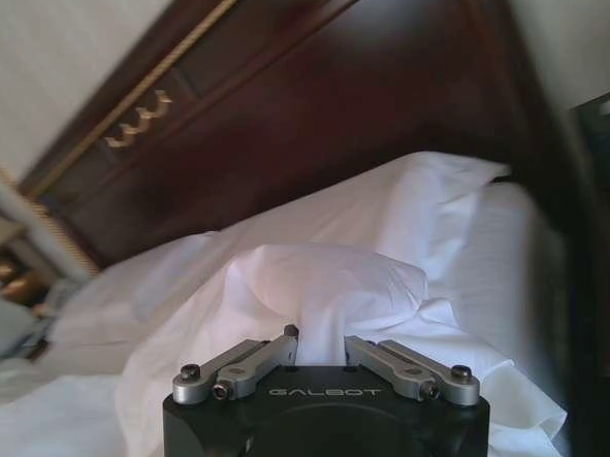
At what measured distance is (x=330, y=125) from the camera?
885mm

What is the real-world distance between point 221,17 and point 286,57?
0.16 meters

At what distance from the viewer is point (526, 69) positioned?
707 millimetres

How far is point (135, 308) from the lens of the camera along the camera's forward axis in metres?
1.11

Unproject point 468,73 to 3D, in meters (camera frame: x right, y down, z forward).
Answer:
(0.281, -0.267, 0.710)

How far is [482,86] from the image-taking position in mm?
710

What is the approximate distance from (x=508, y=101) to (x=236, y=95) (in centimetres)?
56.6

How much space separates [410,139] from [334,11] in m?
0.28

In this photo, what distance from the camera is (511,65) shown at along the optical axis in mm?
691

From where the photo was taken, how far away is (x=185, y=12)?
874mm

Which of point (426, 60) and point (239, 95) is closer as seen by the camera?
point (426, 60)

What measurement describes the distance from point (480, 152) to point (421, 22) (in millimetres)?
257

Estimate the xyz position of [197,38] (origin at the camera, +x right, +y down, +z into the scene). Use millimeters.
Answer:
(-240, -424, 901)

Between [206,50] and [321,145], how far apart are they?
1.107 feet

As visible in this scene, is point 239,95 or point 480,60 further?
point 239,95

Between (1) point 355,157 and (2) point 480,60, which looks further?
(1) point 355,157

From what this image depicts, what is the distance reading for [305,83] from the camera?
0.85 meters

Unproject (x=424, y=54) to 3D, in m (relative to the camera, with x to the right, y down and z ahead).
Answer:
(0.211, -0.307, 0.724)

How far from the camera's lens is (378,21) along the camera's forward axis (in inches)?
28.66

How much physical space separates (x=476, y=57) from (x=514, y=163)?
0.681ft

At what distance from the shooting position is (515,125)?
72.2cm
